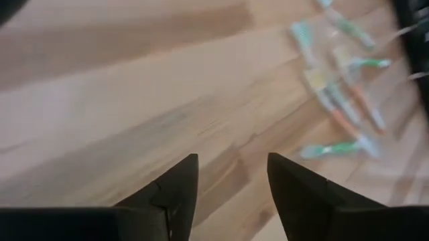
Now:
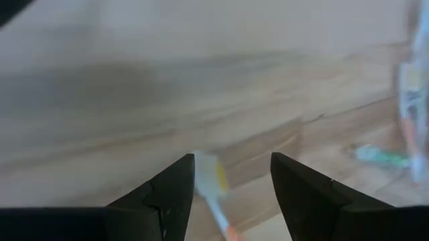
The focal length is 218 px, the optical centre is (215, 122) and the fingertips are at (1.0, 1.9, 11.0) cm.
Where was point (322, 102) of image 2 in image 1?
[249, 124]
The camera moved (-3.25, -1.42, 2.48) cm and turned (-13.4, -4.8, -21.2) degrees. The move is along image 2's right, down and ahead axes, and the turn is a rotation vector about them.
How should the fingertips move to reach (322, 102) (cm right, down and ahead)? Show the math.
In image 1: (249, 124)
Lens distortion: small
Without the rotation = (249, 124) rotated by (13.4, 4.8, 21.2) degrees = (275, 89)
Shift in x = 275 - 322 = -47 px
Pixels from centre = 275 - 215 = 60 px
Depth = (focal length * move right - pixels from centre * move ahead) / shift = (218 * (-3.25) - 60 * 2.48) / (-47) = (-708.5 - 148.8) / (-47) = -857.3 / (-47) = 18.2 cm
Right of the camera = (x - centre x) * depth / focal length = (322 - 215) * 18.2 / 218 = 8.9 cm
Down from the camera = (y - centre y) * depth / focal length = (102 - 122) * 18.2 / 218 = -1.7 cm
Offset = (right, down, depth) - fingertips = (8.9, -1.7, 18.2) - (1.0, 1.9, 11.0) = (7.9, -3.6, 7.2) cm
Between the fingers? no
